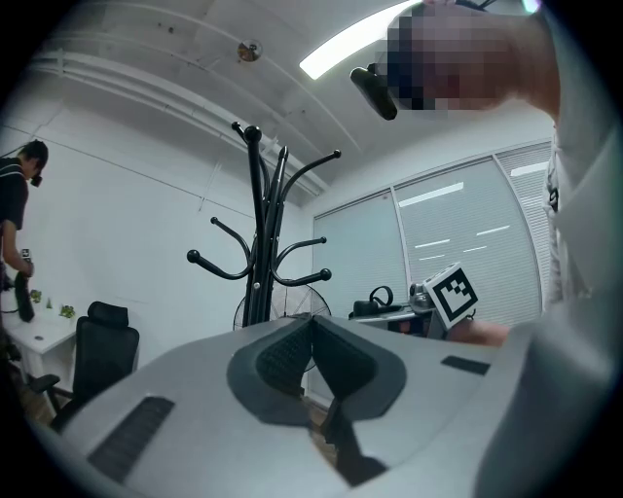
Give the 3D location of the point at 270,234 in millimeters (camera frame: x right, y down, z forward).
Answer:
(-86, -25, 294)

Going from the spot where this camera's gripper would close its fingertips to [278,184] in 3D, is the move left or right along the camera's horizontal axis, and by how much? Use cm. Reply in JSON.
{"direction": "left", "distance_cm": 9.0}

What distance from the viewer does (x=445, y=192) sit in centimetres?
99.4

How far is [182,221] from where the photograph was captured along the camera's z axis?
1093 mm

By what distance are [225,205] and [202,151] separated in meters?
0.739

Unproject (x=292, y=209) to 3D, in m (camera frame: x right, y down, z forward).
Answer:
(-0.295, -0.569, 2.185)

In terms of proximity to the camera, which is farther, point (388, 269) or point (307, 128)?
point (307, 128)

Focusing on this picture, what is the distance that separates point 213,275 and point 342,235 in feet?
4.618

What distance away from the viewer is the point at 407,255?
1.124 metres

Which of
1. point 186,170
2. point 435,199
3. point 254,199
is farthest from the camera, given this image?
point 186,170

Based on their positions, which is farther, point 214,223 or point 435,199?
point 435,199

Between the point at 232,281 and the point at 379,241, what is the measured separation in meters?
1.510

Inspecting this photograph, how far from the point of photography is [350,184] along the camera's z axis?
69.23 inches

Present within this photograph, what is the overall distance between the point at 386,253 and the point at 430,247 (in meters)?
0.380

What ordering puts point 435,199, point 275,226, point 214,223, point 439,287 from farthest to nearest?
point 435,199 > point 214,223 > point 275,226 > point 439,287

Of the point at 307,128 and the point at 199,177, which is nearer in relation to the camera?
the point at 199,177

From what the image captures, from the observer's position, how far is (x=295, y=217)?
219.6 centimetres

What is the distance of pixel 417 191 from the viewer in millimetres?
1181

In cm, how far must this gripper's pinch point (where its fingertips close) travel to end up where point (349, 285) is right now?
140.2

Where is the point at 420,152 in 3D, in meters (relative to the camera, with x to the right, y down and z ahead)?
(1.165, -1.024, 1.209)

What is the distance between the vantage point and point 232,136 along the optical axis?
1.164 meters

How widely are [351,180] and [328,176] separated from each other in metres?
0.464

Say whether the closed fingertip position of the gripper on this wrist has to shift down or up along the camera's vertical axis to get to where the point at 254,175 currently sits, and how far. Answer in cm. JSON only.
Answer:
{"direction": "up", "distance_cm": 15.0}

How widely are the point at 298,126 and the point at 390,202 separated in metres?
1.706

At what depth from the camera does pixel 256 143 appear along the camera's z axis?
0.499ft

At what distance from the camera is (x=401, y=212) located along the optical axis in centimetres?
124.8

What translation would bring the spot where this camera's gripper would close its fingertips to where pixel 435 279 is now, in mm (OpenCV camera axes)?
(149, -12, 42)
